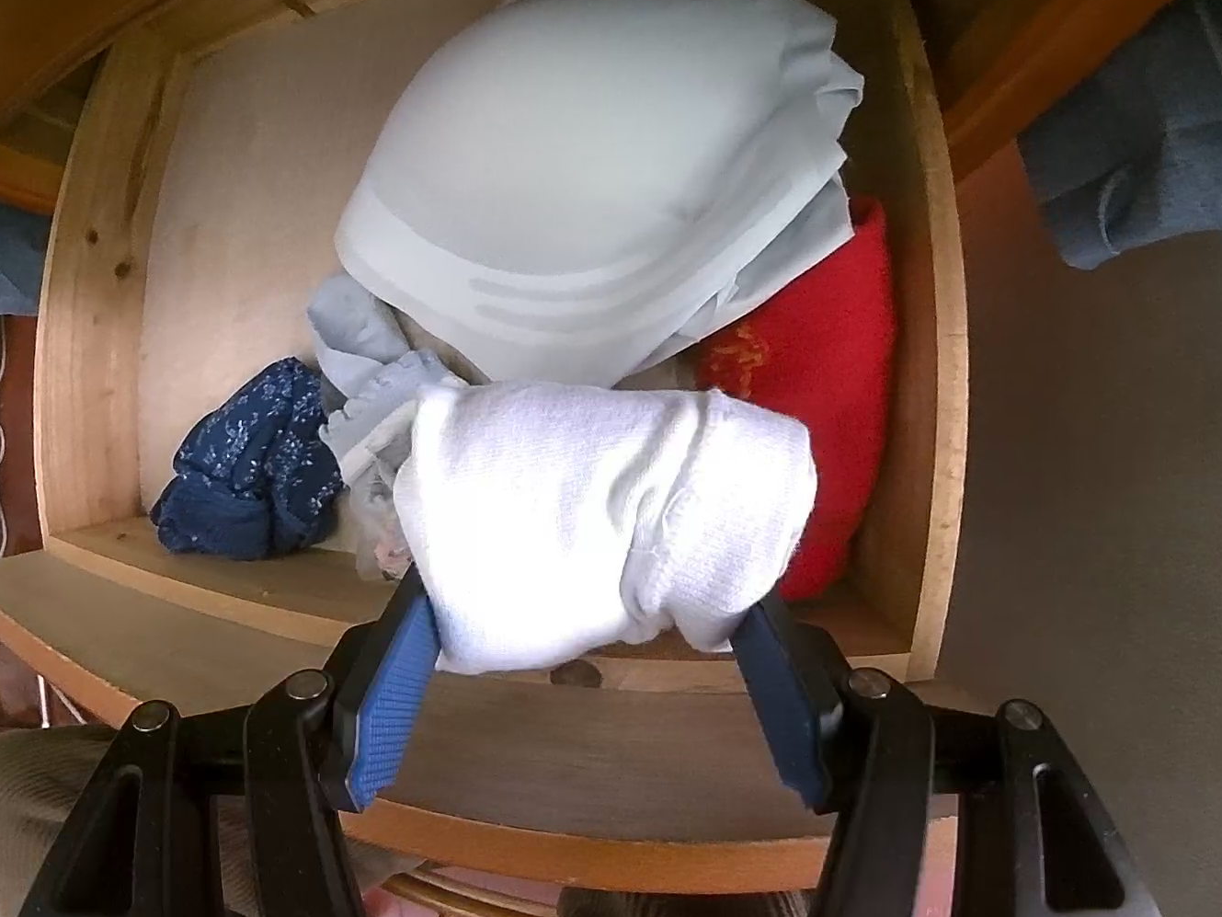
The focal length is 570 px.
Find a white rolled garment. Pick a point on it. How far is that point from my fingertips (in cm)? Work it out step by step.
Where the fingertips would meet: pixel (590, 580), depth ≈ 12.9 cm
White rolled garment: pixel (601, 524), depth ≈ 8.9 cm
Ahead = object depth - fingertip depth = 8.9 - 12.9 = -4.0 cm
Right of the fingertips ≈ 0.1 cm
Down from the fingertips ≈ -2.1 cm
Straight-line distance = √(ahead² + right² + down²) = √((-4.0)² + 0.1² + (-2.1)²) = 4.5 cm
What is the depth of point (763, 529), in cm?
8.6
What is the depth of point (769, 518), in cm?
8.6
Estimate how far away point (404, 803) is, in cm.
9.7
